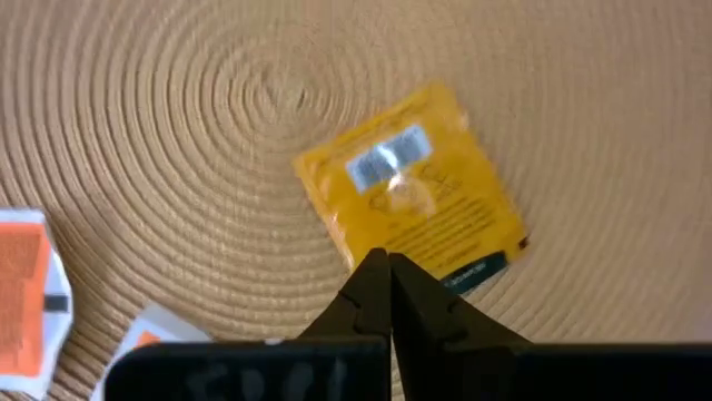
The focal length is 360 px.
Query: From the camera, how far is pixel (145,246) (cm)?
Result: approximately 13.6 cm
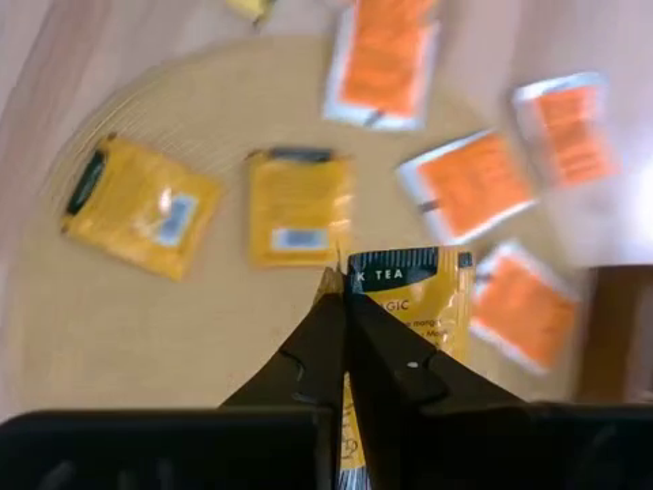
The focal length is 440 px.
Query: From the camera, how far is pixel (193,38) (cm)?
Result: approximately 27.7 cm
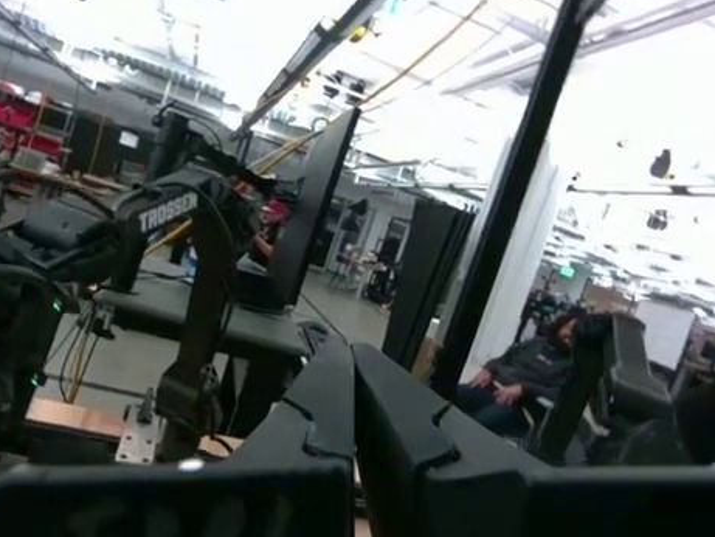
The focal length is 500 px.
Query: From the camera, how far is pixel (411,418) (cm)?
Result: approximately 7.2 cm
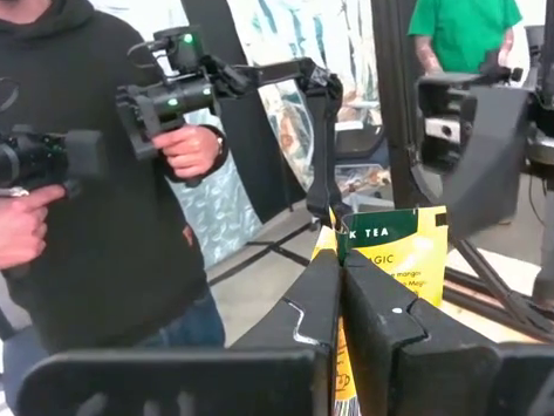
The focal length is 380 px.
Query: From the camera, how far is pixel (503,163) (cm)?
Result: approximately 14.6 cm
